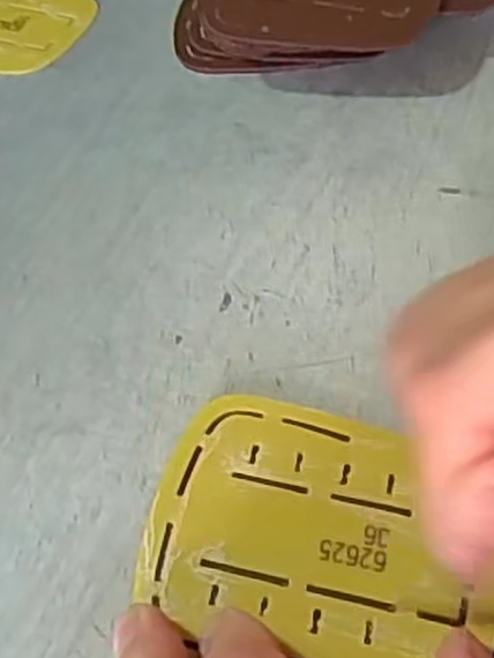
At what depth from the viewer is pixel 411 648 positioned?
0.194m

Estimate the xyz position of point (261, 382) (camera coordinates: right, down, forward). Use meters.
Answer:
(0.004, 0.015, 0.244)

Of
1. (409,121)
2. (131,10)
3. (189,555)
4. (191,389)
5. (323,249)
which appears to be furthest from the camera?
(131,10)

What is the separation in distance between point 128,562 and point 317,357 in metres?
0.079

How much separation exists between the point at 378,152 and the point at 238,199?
5.3cm

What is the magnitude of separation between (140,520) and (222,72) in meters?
0.190

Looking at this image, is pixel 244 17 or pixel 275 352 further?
pixel 244 17

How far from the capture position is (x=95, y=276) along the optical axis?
272mm

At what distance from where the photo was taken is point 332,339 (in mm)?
251

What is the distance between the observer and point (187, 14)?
0.356 metres

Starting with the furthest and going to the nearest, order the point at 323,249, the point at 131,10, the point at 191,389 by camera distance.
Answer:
the point at 131,10 > the point at 323,249 > the point at 191,389

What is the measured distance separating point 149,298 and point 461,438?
0.135m

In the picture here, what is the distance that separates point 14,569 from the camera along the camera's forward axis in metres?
0.213

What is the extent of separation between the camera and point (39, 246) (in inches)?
11.10

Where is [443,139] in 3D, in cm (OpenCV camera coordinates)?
(6.9, -6.7, 30.3)

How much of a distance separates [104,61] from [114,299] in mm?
127

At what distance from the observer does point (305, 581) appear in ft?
0.674

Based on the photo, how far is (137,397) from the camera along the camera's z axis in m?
0.243

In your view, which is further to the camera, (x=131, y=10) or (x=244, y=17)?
(x=131, y=10)

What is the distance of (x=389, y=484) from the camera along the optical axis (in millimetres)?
219

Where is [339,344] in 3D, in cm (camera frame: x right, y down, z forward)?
(2.7, 0.5, 25.1)

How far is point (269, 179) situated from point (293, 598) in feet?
0.484
